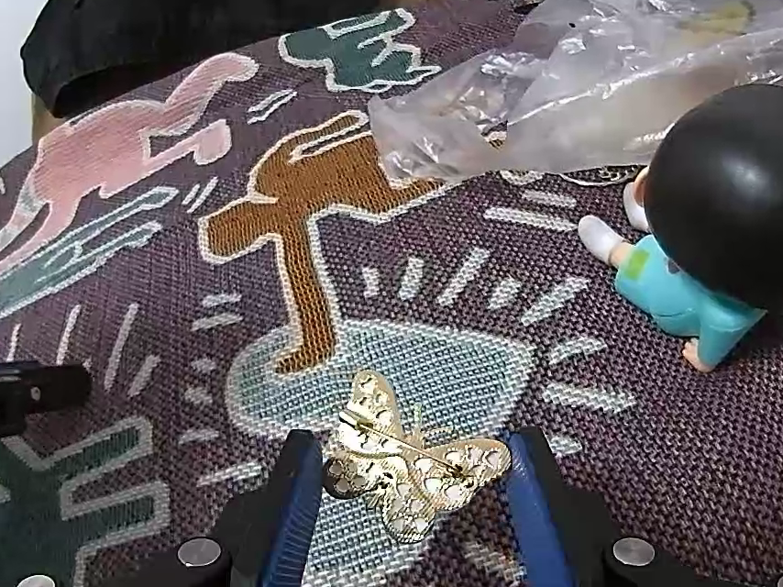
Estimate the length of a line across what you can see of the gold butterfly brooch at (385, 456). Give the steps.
Real size ≈ 3.5 cm
Edge pixels: (334, 427), (467, 503)
Size in pixels = √((467 − 334)² + (503 − 427)²) = 153 px
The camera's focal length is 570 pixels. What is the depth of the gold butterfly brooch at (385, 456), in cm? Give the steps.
Distance = focal length × real size ÷ size in pixels = 570 × 3.5 ÷ 153 = 13.0 cm
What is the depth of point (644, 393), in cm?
17.0
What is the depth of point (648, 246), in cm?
18.3
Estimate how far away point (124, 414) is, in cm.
21.6
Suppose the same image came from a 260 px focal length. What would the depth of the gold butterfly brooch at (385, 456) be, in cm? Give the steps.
Distance = focal length × real size ÷ size in pixels = 260 × 3.5 ÷ 153 = 5.9 cm
